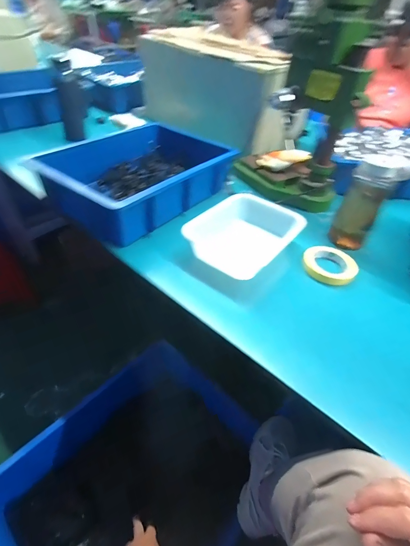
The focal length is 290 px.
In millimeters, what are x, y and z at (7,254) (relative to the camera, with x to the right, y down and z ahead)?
(-946, -88, 1374)

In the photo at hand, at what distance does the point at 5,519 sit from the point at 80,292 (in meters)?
1.125

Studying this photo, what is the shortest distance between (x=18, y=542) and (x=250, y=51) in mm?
1453

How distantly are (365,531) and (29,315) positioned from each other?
1.546 m

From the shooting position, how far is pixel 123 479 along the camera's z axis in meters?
0.740

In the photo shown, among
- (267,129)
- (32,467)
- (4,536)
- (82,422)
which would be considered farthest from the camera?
(267,129)

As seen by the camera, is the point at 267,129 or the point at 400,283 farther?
the point at 267,129

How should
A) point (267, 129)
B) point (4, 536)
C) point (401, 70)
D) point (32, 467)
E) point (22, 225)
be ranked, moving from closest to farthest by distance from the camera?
point (4, 536) → point (32, 467) → point (267, 129) → point (401, 70) → point (22, 225)

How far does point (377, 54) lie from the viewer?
1.252 meters

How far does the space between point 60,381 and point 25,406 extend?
1.281 feet

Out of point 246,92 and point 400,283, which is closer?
point 400,283

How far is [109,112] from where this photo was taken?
1257 millimetres

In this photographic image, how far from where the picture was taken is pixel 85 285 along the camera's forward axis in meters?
1.657

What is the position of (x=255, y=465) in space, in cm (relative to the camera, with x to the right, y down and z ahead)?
(11.9, 44.9, 67.1)

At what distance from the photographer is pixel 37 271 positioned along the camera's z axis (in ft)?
4.913

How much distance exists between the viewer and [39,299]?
58.32 inches

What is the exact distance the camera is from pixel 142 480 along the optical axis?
75.3 centimetres

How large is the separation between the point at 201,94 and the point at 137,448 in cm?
150.9

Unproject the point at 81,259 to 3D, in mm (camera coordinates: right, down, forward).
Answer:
(-711, -75, 1651)

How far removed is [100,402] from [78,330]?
870 millimetres

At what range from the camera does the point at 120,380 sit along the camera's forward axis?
0.873m

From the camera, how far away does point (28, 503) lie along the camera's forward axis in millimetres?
679
